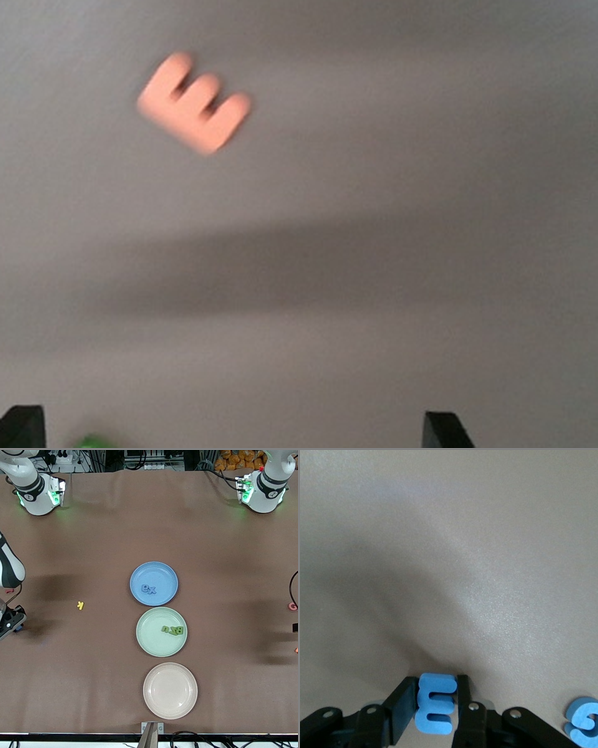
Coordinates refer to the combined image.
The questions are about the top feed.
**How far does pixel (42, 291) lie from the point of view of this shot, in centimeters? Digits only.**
23.5

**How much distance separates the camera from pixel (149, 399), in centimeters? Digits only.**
25.3

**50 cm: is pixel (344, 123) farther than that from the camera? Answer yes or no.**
No.

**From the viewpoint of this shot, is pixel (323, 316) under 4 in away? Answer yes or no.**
No.

